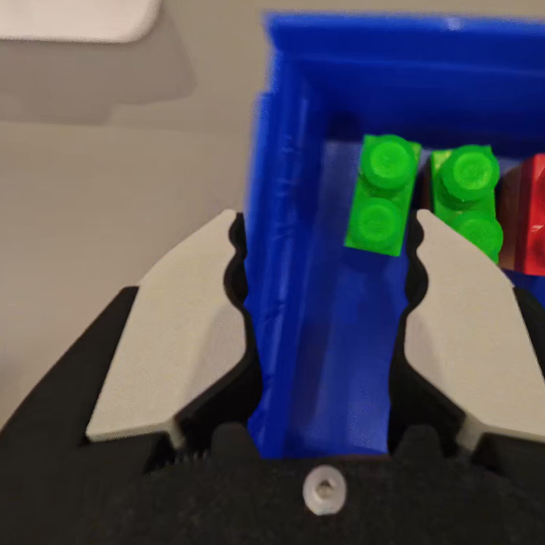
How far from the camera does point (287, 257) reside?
21.6 cm

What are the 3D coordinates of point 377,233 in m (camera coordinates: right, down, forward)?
(0.056, -0.021, 0.177)

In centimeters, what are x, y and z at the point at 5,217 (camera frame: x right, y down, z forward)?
(-21.7, -5.1, 34.4)

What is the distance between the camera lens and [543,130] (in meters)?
0.191

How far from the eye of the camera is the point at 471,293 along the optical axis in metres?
0.082

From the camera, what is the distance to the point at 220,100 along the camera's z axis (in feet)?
0.893

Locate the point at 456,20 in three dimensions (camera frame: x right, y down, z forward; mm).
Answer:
(77, -105, 129)

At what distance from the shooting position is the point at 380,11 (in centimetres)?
22.7

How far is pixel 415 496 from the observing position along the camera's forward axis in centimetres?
4.9

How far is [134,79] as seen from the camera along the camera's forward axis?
291 millimetres

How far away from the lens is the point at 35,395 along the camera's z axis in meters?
0.075

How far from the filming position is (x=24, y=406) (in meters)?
0.074
